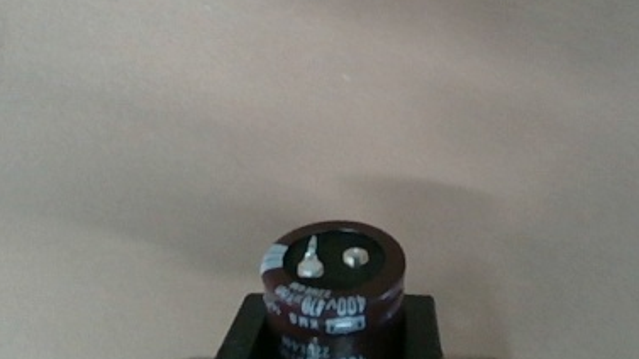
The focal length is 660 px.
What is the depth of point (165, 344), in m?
0.22
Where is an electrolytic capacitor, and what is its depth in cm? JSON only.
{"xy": [334, 293], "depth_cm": 13.2}
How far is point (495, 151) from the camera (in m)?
0.19
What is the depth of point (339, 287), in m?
0.14
